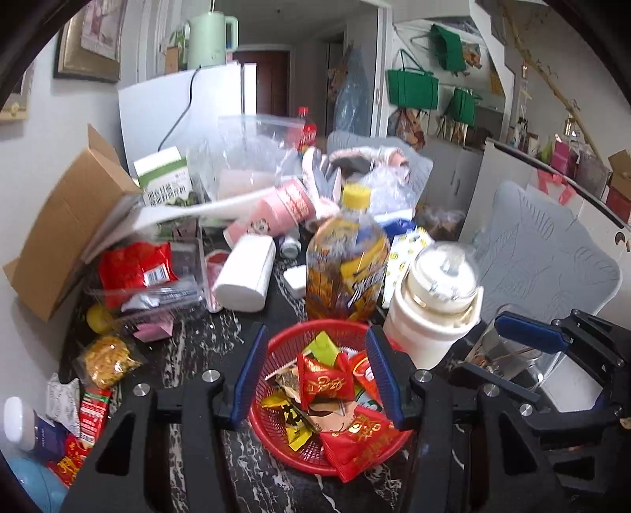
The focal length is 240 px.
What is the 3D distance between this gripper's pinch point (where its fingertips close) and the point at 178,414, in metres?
0.084

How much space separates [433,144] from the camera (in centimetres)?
177.5

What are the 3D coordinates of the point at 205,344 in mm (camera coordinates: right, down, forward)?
(-157, 111, 312)

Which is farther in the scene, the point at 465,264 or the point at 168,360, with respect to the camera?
the point at 168,360

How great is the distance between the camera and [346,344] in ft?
0.945

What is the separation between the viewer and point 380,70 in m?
1.315

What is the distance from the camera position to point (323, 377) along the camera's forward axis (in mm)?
198

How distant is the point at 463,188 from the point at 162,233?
201.2cm

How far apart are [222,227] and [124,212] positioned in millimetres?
244

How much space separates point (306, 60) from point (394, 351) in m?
3.635

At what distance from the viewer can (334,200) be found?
547 millimetres

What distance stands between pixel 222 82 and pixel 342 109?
1.437 m

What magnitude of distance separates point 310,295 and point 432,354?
0.169 meters

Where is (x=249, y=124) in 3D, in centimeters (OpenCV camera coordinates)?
(-13.0, -28.7, 41.6)

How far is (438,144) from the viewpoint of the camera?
68.10 inches

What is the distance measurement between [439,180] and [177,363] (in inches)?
86.47

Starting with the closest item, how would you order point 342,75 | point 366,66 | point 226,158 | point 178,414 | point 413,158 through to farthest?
1. point 178,414
2. point 226,158
3. point 413,158
4. point 366,66
5. point 342,75

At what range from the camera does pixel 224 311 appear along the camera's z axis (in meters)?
0.364

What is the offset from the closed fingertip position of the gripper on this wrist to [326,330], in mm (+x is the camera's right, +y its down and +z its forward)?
(15, 41, 154)

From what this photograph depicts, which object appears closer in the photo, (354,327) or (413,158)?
(354,327)

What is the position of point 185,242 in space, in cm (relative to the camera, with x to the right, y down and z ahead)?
(-23.3, -4.4, 39.3)

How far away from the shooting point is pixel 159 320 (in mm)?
298

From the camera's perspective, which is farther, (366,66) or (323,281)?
(366,66)

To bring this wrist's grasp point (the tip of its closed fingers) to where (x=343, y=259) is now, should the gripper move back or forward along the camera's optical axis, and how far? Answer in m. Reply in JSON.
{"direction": "forward", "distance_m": 0.118}

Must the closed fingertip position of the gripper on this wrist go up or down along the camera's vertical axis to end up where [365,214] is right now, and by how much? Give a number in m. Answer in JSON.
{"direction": "up", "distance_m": 0.092}

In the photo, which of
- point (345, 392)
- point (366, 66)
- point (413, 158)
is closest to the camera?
point (345, 392)

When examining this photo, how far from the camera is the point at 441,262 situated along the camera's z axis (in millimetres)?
219
